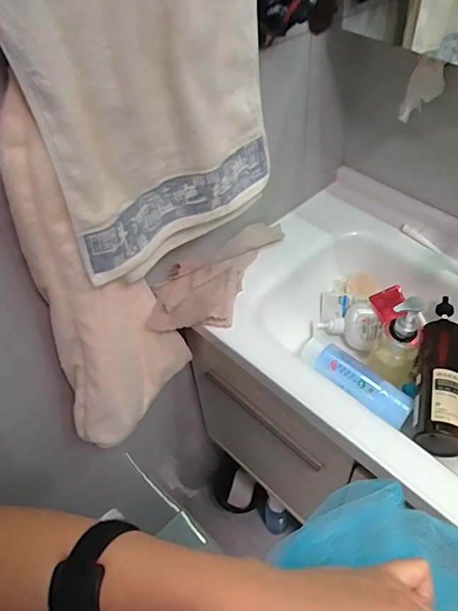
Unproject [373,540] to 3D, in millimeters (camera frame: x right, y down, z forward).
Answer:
(103, 165, 326)

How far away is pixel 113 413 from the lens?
74.1 cm

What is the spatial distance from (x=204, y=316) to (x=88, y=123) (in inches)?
14.15

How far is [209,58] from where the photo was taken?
1.771ft

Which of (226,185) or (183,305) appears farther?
(183,305)

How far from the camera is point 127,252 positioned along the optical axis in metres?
0.601

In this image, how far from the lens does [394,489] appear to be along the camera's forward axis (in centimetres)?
31.3

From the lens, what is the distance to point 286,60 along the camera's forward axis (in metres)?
0.708

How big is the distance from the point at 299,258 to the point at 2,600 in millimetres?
677

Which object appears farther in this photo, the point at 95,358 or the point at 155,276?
the point at 155,276

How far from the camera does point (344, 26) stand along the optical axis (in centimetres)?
74.3

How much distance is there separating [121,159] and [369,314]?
20.45 inches

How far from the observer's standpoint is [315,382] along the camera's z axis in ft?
2.585

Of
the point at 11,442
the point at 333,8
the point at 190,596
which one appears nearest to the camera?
the point at 190,596

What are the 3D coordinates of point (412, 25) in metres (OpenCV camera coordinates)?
(0.340, -0.521, 0.803)

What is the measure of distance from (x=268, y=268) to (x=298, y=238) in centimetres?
10.5

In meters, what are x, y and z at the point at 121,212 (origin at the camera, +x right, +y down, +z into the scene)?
(-0.124, -0.112, 0.568)

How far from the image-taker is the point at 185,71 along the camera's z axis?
0.528 meters

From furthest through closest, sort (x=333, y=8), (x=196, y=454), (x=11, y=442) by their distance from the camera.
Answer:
(x=196, y=454)
(x=11, y=442)
(x=333, y=8)

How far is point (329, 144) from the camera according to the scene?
0.921m

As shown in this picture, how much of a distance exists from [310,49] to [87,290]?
20.38 inches

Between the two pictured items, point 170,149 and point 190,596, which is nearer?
point 190,596

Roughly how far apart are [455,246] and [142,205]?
1.963ft
